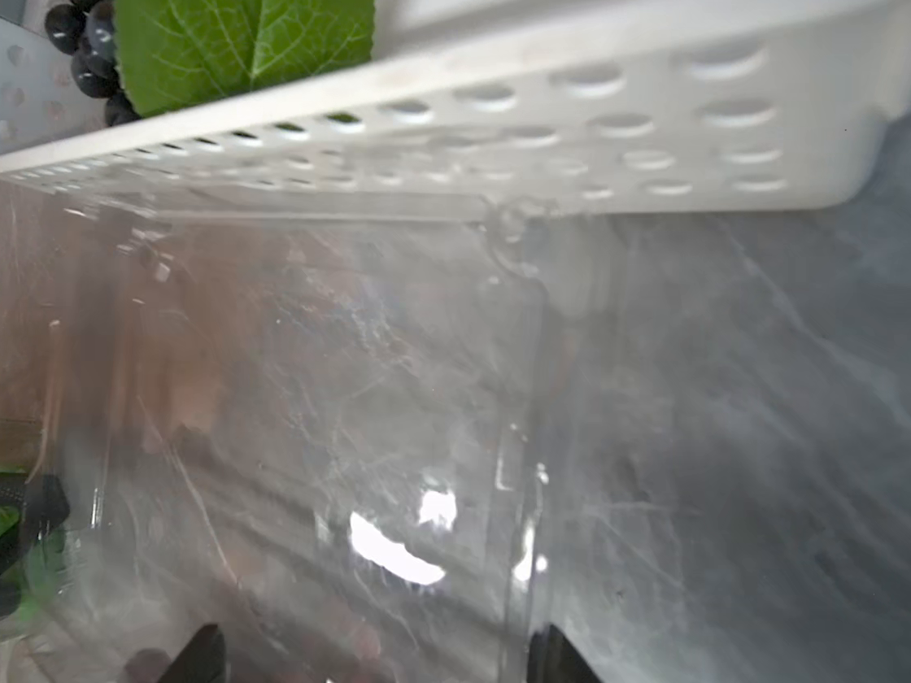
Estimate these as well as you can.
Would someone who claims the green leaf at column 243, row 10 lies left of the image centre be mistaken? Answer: no
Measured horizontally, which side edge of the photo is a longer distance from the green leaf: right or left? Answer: right
